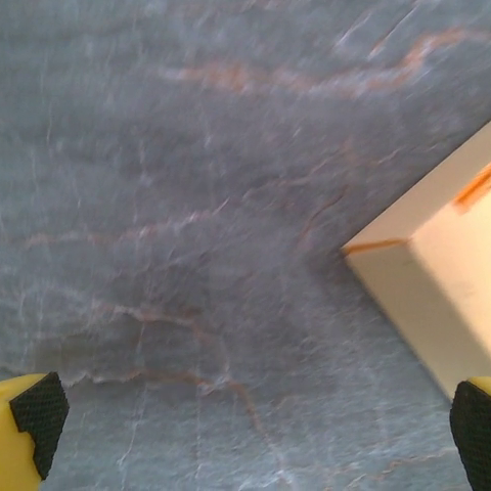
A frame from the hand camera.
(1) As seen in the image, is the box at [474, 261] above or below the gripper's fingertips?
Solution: above
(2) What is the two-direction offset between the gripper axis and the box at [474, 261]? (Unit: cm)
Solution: right 5.7 cm, up 2.3 cm
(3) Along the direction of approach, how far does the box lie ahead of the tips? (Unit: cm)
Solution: around 2.5 cm
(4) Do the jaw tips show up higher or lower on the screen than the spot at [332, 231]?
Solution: lower
